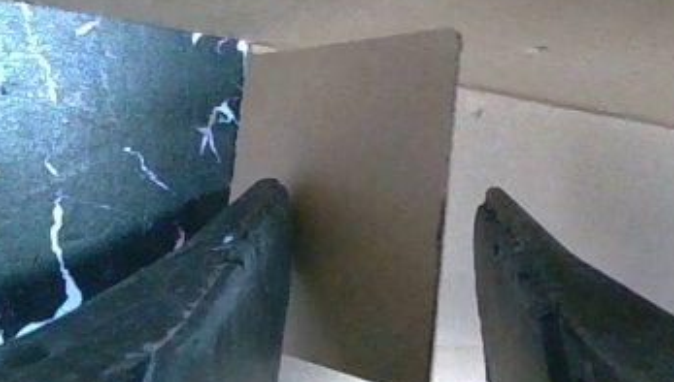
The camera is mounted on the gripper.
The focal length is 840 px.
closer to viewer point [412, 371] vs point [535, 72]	Point [412, 371]
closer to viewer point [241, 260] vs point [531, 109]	Point [241, 260]
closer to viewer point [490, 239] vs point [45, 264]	Point [490, 239]
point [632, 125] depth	219 mm
